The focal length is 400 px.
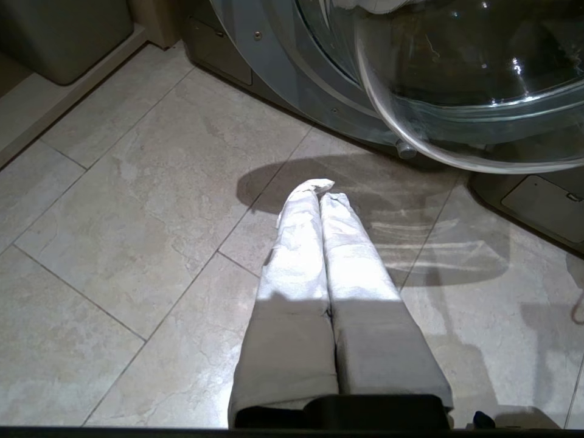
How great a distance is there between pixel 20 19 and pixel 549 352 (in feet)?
3.81

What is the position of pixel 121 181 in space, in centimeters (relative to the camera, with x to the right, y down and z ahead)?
(-36.5, -8.0, 83.3)

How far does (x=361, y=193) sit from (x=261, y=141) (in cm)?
25.6

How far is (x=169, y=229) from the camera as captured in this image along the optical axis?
78.9cm

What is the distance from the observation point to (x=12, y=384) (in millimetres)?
643

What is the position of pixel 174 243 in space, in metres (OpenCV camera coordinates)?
(-0.234, 0.049, 0.776)

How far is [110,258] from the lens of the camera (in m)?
0.75

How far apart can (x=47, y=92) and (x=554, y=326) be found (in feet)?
3.83

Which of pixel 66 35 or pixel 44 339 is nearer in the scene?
pixel 44 339

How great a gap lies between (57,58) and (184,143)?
0.32m

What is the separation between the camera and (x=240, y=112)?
3.084 ft

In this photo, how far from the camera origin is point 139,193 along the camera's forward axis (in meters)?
0.82

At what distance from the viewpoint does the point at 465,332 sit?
2.394ft

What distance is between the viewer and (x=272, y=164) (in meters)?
0.88

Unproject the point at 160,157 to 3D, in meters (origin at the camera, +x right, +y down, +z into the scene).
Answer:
(-0.291, -0.135, 0.868)

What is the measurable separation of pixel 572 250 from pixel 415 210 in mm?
328

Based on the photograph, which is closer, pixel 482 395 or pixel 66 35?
pixel 482 395

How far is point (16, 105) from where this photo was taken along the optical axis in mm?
858

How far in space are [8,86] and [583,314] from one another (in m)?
1.31

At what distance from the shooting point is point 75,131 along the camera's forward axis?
0.89 m

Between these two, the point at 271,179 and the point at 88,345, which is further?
the point at 271,179
